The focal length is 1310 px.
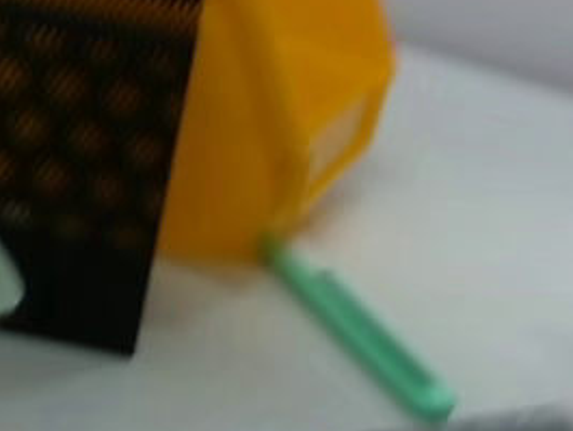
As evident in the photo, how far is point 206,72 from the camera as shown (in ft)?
1.492

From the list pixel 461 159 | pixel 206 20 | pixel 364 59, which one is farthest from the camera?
pixel 461 159

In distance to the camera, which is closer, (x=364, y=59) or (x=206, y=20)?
(x=206, y=20)

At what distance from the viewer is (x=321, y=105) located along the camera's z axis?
55.8 centimetres

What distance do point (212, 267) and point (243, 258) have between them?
0.013m

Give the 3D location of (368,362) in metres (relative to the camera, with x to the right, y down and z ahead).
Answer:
(0.027, 0.049, 0.441)

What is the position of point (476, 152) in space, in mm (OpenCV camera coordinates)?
(97, -32, 694)

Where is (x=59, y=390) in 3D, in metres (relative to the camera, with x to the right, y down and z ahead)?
(-0.067, 0.052, 0.385)

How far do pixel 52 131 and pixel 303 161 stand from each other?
107 millimetres

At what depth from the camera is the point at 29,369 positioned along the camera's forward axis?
393mm

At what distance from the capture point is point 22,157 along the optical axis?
0.384m

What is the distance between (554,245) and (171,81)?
0.270m

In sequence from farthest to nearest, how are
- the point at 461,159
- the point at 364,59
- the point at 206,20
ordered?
the point at 461,159, the point at 364,59, the point at 206,20

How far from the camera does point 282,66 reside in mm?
449

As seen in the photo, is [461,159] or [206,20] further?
[461,159]

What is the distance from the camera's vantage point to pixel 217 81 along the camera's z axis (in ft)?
1.494

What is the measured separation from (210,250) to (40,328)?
0.098 metres

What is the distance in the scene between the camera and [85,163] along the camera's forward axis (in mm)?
385

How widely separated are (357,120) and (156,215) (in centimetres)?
17.5

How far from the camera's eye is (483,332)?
1.618 ft

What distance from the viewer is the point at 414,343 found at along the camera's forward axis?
1.548ft

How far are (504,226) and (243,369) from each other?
0.215 metres
